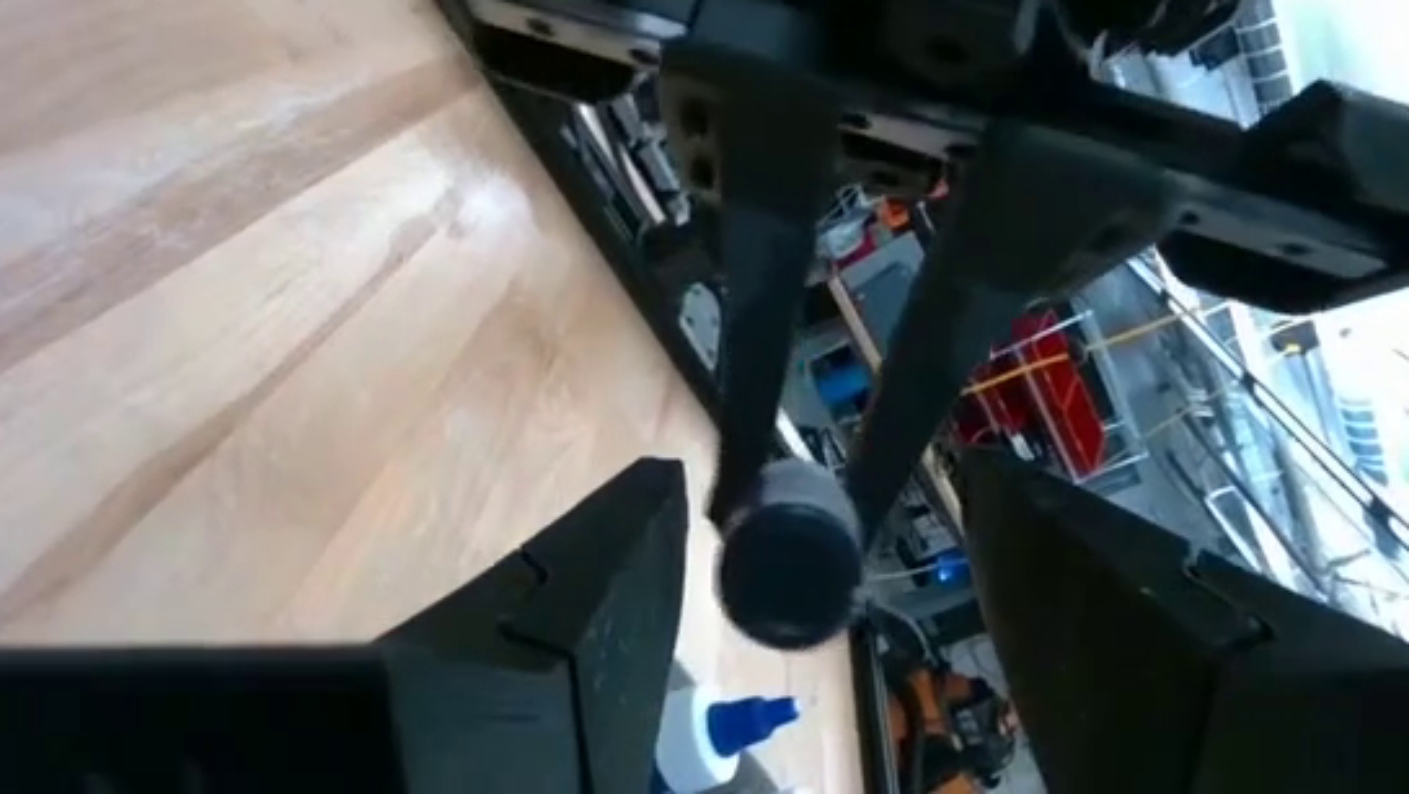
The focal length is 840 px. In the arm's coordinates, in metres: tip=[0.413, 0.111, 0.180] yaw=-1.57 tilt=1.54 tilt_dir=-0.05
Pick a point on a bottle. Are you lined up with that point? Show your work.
Bottle: pixel (784, 559)
Where the gripper would land, going straight down: (802, 487)
Offset right in the image ≈ 0.004 m
Offset up in the image ≈ -0.007 m
Image right, in the arm's axes = (cos(yaw), sin(yaw)) = (cos(-1.57), sin(-1.57)) = (0.001, -1.000)
Image up, in the arm's axes = (-sin(yaw), cos(yaw)) = (1.000, 0.001)
Move = offset right × image right + offset up × image up = 0.004 × (0.001, -1.000) + (-0.007) × (1.000, 0.001) = (-0.007, -0.004) m
Target = tip + move = (0.413, 0.111) + (-0.007, -0.004) = (0.406, 0.107) m
Length of the move = √((-0.007)² + (-0.004)²) = 0.008 m
Lined up (within 0.02 m)? 0.008 < 0.02, so yes
